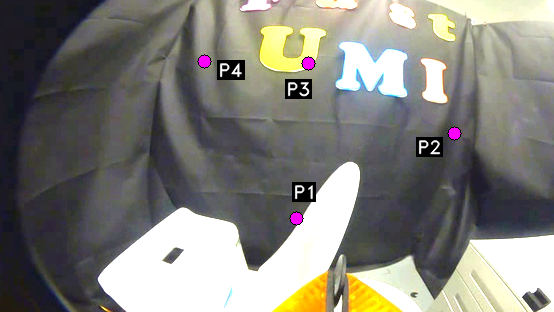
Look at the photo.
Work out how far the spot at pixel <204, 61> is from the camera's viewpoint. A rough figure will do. 101 cm
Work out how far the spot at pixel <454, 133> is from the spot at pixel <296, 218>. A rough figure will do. 101 cm
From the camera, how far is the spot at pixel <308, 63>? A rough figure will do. 98 cm
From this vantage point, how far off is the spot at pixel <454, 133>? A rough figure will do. 92 cm
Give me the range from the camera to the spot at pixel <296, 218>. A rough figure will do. 104 cm
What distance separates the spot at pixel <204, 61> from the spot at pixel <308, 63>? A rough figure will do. 54 cm
